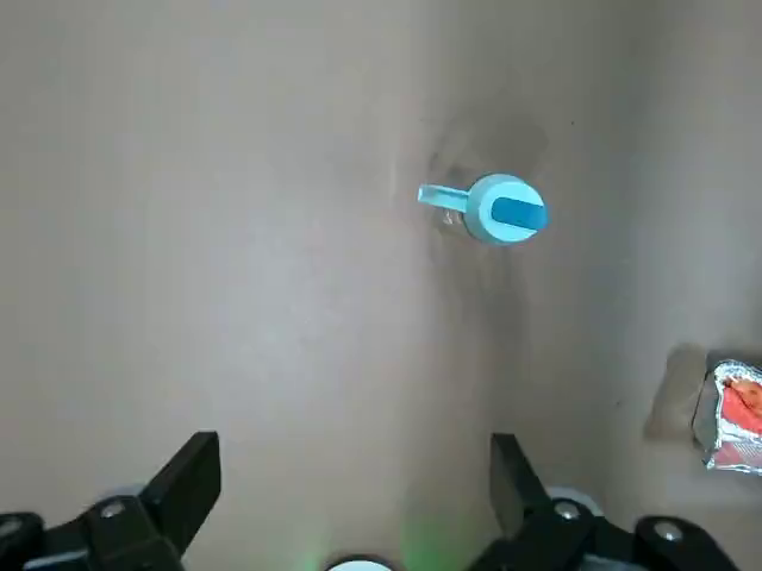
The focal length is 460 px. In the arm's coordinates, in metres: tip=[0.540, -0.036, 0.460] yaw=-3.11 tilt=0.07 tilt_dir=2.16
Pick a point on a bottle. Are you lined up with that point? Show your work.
Bottle: at (500, 212)
Spot straight below the gripper: (368, 264)
Error right in the picture ≈ 0.118 m
Error up in the picture ≈ 0.070 m
Picture right, in the arm's axes = (cos(yaw), sin(yaw)) = (cos(-3.11), sin(-3.11)) = (-1.000, -0.032)
Picture up, in the arm's axes = (-sin(yaw), cos(yaw)) = (0.032, -1.000)
Move = error right · picture right + error up · picture up = 0.118 · (-1.000, -0.032) + 0.070 · (0.032, -1.000) = (-0.116, -0.074) m
Target = tip + move = (0.540, -0.036) + (-0.116, -0.074) = (0.424, -0.110) m
Length of the move = √((-0.116)² + (-0.074)²) = 0.138 m
Lined up (within 0.02 m)? 0.138 ≥ 0.02, so no
